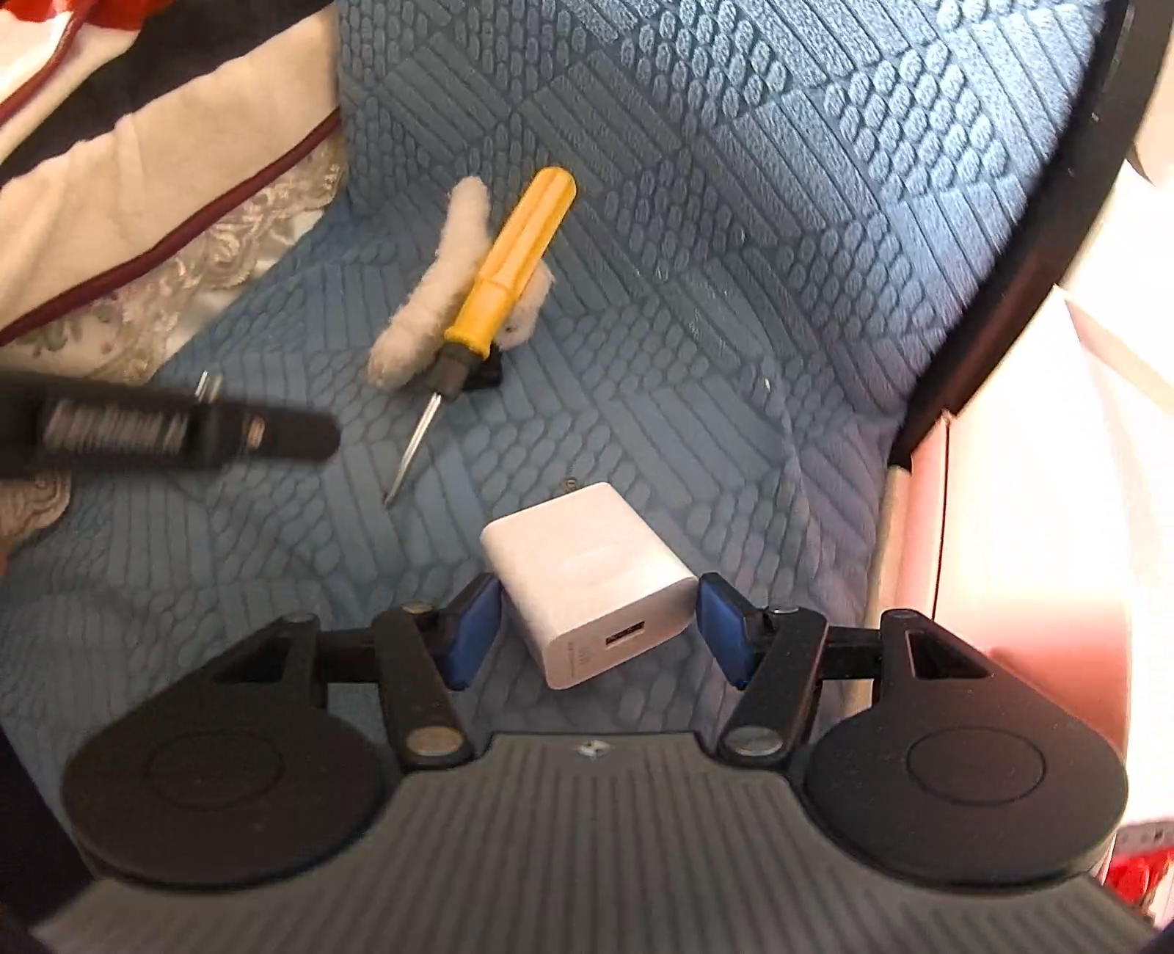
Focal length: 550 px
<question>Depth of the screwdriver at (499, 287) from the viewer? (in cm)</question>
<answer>20.8 centimetres.</answer>
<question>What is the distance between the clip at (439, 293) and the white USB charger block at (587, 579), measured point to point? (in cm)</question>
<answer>14.0 centimetres.</answer>
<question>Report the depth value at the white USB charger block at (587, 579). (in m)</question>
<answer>0.124 metres.</answer>
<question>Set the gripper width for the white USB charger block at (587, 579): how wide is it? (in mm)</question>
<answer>39 millimetres.</answer>
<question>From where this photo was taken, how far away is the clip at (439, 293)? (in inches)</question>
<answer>8.2 inches.</answer>
